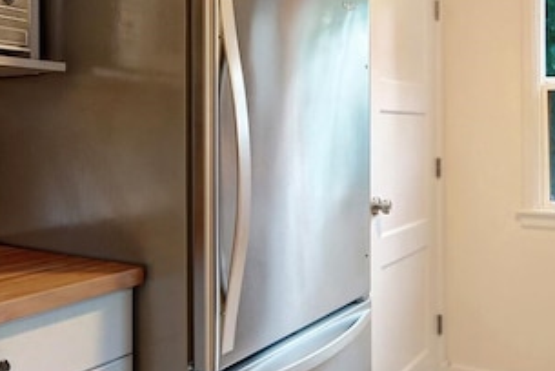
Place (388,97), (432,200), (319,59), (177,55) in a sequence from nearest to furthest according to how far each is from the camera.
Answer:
(177,55) → (319,59) → (388,97) → (432,200)

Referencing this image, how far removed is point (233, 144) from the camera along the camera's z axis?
52.0 inches

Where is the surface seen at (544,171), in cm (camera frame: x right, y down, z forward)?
(126, -6, 261)

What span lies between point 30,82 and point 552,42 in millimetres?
2178

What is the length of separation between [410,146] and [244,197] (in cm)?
137

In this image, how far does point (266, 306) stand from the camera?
147cm

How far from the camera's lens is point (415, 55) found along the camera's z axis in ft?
8.37

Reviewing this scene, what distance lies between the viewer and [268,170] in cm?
144

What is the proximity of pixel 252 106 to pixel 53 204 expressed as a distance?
578 mm

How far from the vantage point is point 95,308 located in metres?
1.35

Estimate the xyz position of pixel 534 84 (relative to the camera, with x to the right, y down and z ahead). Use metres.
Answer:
(1.19, -0.46, 2.55)

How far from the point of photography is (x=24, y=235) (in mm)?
1669

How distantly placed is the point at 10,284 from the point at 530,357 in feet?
7.53

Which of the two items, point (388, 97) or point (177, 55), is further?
point (388, 97)

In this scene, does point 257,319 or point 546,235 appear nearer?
point 257,319

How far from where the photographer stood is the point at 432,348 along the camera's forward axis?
2843 mm

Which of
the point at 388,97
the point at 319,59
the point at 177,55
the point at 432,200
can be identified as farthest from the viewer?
the point at 432,200

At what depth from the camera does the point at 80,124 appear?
1499mm

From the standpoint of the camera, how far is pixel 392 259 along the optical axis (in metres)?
2.43

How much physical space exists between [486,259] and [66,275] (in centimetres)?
203

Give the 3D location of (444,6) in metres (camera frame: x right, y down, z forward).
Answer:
(0.83, -0.89, 2.73)

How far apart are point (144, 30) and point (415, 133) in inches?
60.7

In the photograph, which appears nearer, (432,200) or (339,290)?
(339,290)
